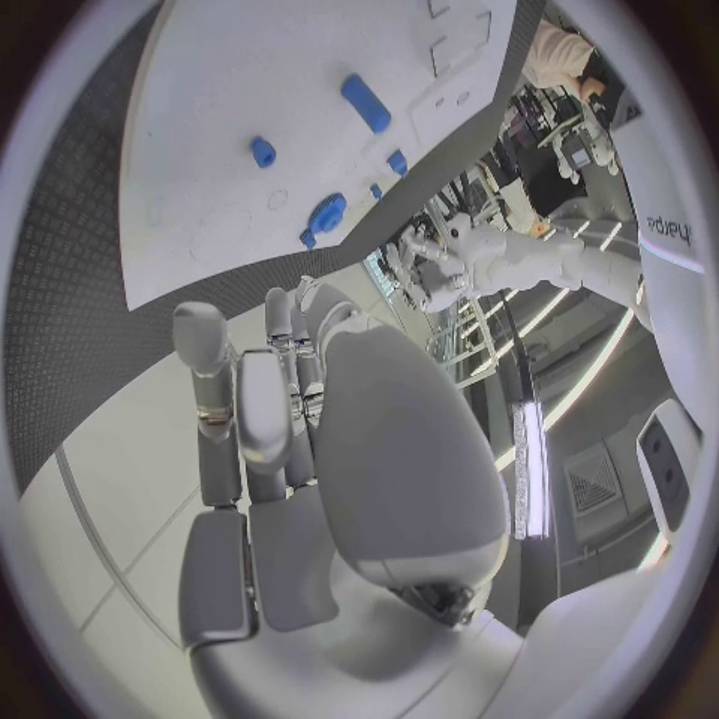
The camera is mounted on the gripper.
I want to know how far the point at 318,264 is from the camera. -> approx. 18.8 in
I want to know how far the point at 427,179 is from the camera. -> approx. 16.0 in
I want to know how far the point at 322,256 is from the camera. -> approx. 17.7 in
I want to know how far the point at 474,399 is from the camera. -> approx. 106.0 in
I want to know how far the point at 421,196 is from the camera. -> approx. 20.0 in
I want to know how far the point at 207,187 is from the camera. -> approx. 4.1 in
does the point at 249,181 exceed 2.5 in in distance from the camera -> yes
